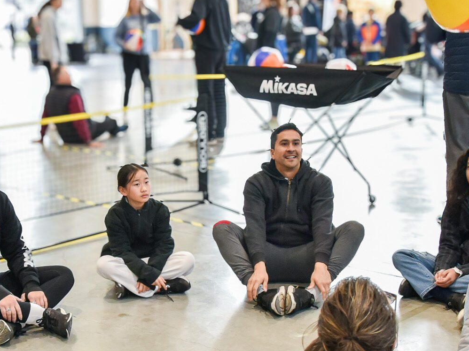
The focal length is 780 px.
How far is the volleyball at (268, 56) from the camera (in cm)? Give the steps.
Edges: (248, 60), (284, 61)
Real size ≈ 38.2 cm
Apparent size = √((284 − 248)² + (61 − 60)²) = 36 px
Depth = focal length × real size / apparent size = 780 × 38.2 / 36 = 827.7 cm
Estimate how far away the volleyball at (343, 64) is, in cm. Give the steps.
Edges: (325, 64), (356, 66)
Real size ≈ 27.4 cm
Apparent size = √((356 − 325)² + (66 − 64)²) = 31 px
Depth = focal length × real size / apparent size = 780 × 27.4 / 31 = 689.4 cm
